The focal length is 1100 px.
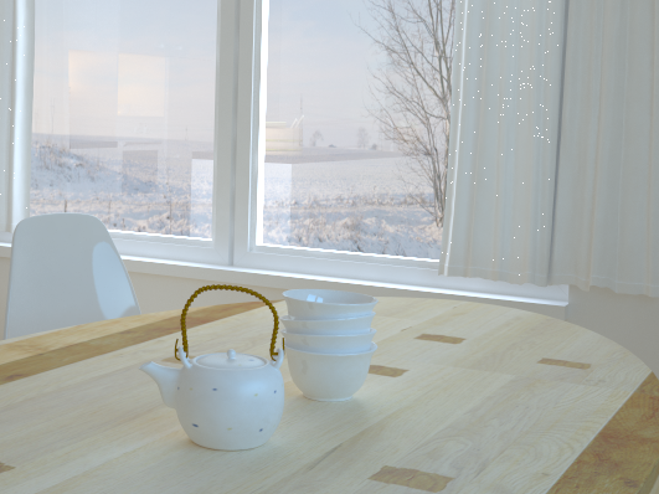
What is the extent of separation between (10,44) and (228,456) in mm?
3703

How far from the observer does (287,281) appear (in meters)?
4.23

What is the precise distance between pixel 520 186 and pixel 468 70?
17.5 inches

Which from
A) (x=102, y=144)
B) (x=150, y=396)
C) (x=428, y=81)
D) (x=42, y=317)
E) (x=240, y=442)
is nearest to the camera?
(x=240, y=442)

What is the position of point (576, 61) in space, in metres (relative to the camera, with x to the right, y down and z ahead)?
(0.81, -0.61, 3.66)

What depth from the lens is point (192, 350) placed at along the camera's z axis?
2.04 m

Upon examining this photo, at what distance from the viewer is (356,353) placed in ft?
5.55

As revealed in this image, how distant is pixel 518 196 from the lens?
148 inches

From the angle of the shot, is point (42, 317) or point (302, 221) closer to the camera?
point (42, 317)

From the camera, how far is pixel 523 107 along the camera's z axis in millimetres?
3723

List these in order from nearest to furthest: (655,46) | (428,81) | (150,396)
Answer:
(150,396)
(655,46)
(428,81)

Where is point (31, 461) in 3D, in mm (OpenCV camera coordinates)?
(-373, 268, 1379)

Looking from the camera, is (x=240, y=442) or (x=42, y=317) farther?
(x=42, y=317)

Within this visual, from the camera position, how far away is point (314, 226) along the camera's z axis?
4.31 metres

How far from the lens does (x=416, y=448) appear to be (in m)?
1.51

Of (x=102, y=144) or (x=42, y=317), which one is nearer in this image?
(x=42, y=317)

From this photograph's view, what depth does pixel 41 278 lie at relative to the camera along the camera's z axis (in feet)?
8.85

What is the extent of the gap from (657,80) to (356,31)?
1.15 metres

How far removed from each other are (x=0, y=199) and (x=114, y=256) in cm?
211

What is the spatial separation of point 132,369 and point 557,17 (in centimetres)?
229

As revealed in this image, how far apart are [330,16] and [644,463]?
9.77 feet

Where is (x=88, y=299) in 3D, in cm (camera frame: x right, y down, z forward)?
(-61, 13, 279)

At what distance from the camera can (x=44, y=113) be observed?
4833 millimetres
